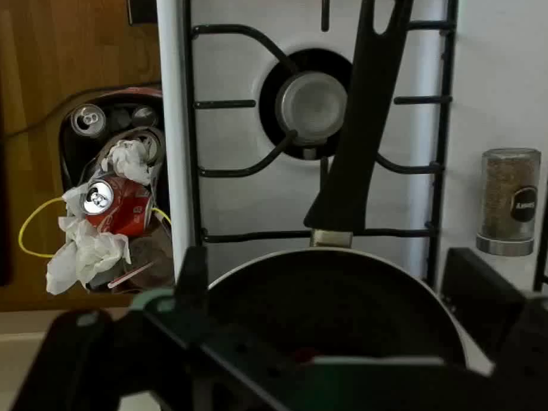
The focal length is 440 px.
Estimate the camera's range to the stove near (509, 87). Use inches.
15.1 in
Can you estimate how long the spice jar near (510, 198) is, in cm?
9.4 cm
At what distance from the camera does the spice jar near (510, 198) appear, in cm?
36.8 cm
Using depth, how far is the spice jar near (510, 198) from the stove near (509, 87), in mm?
99 mm
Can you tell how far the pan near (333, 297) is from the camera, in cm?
38.6 cm
